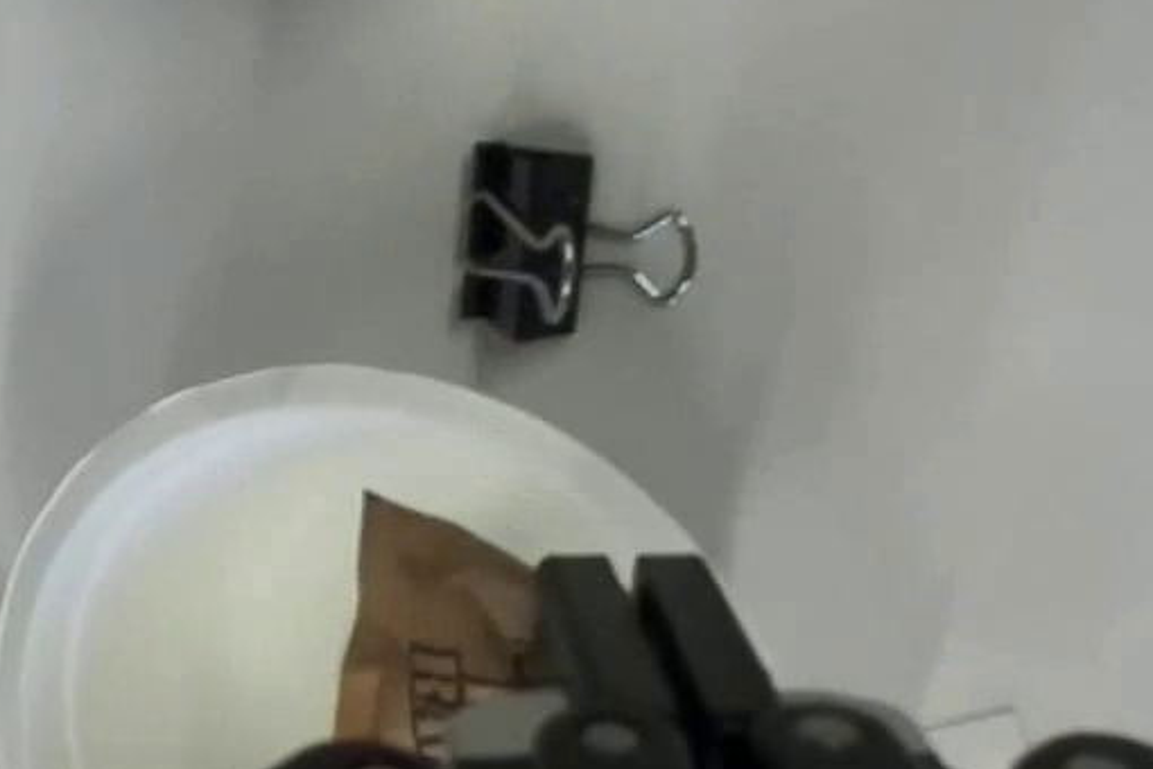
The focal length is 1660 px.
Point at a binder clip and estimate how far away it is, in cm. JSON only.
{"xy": [541, 249], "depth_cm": 29.2}
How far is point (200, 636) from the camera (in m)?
0.330
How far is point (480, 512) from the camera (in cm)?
28.6
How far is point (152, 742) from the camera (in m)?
0.327
